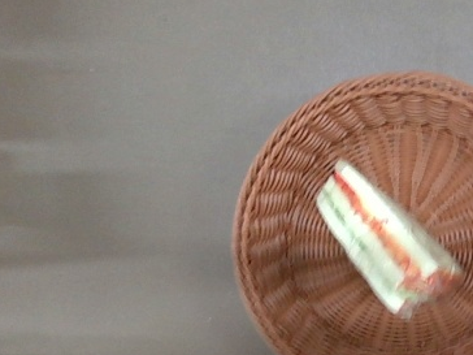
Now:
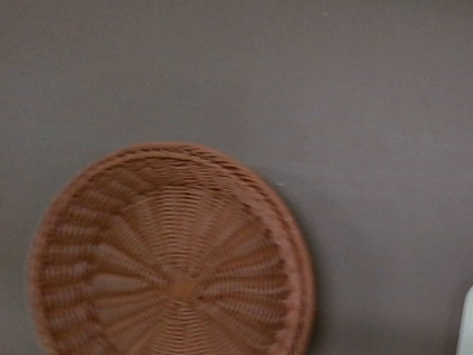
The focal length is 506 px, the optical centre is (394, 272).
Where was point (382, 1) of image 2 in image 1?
out of view
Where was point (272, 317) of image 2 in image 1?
out of view
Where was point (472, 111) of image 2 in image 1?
out of view
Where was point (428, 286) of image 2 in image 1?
out of view
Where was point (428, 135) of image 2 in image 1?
out of view
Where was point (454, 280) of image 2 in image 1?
out of view
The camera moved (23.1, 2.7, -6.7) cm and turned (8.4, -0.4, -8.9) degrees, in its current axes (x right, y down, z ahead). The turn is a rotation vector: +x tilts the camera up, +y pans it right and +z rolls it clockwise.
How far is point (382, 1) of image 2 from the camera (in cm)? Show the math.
In image 1: out of view, so can't triangulate
Depth ≈ 51.8 cm
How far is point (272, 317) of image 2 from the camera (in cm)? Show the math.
In image 1: out of view, so can't triangulate
Depth ≈ 53.4 cm
